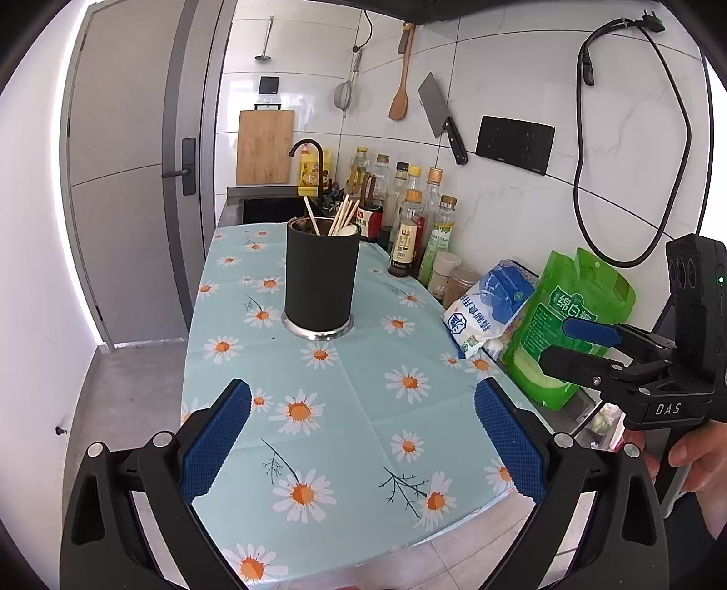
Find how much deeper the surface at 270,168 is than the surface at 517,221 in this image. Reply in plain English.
The difference in camera distance, the surface at 270,168 minus the surface at 517,221, is 28.0 in.
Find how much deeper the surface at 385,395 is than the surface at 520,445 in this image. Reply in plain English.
The difference in camera distance, the surface at 385,395 minus the surface at 520,445, is 11.0 in.
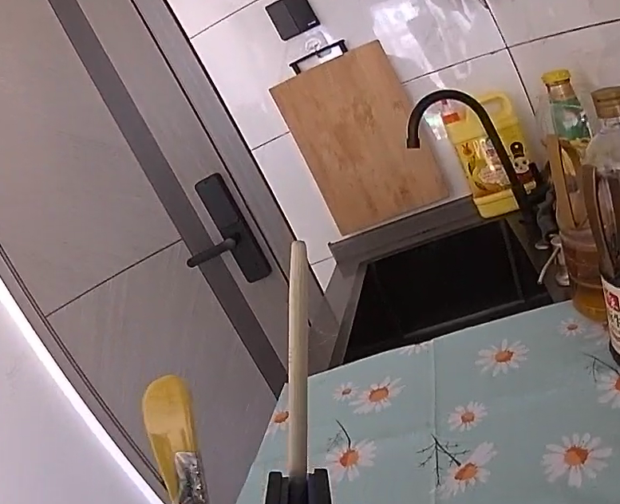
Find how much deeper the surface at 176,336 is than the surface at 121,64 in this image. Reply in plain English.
The difference in camera distance, the surface at 176,336 minus the surface at 121,64, is 10.1 in.
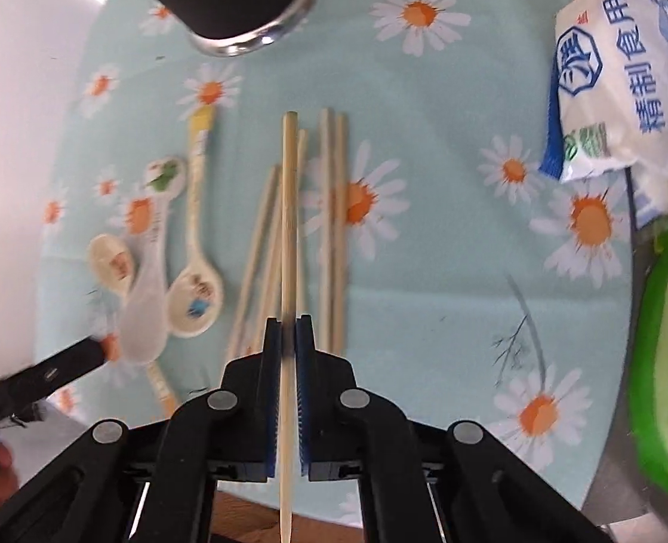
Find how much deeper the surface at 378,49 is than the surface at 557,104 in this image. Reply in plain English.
The difference in camera distance, the surface at 378,49 minus the surface at 557,104, is 1.4 in.
